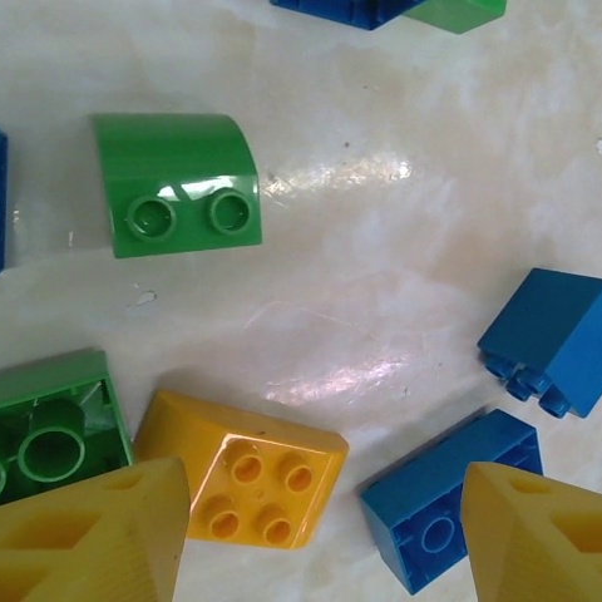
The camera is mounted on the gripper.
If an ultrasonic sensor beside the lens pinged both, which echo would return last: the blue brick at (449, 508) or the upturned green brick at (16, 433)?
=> the blue brick
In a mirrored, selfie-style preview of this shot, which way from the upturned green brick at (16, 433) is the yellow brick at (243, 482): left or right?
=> left
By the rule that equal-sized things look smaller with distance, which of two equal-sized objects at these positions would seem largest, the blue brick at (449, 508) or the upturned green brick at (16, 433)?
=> the upturned green brick
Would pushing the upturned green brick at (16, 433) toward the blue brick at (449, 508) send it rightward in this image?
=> yes
